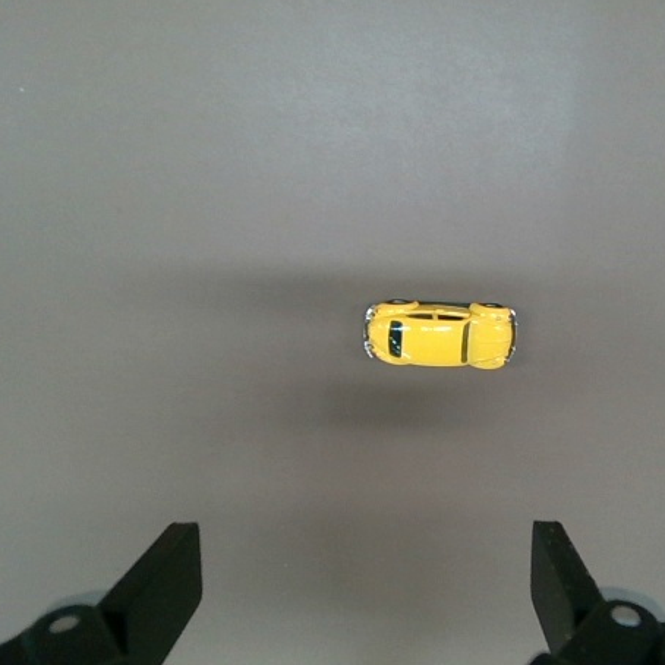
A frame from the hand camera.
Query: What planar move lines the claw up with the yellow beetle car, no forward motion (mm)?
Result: Right: 31 millimeters, up: 31 millimeters.
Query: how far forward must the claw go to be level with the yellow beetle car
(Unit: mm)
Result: 236 millimeters.
